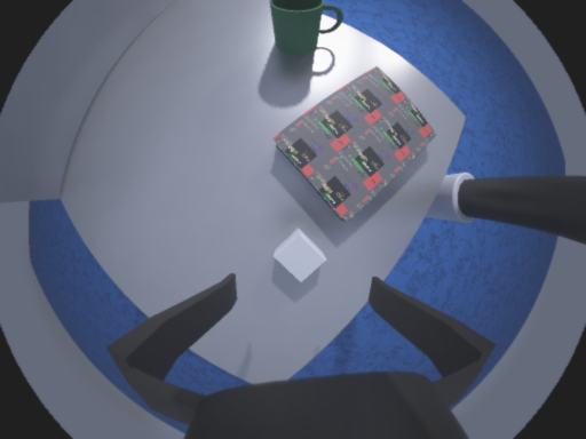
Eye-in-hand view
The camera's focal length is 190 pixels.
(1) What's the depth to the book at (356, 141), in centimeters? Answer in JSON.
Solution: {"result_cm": 22.6}
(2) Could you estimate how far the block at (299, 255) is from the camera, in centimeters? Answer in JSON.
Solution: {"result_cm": 23.3}
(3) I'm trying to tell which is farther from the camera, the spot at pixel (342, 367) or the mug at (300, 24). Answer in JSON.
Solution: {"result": "spot at pixel (342, 367)"}
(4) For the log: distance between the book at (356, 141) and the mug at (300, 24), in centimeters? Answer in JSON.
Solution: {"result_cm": 19.1}
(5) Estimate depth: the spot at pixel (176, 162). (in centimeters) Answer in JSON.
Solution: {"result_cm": 26.2}
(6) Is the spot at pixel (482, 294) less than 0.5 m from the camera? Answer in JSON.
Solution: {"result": false}
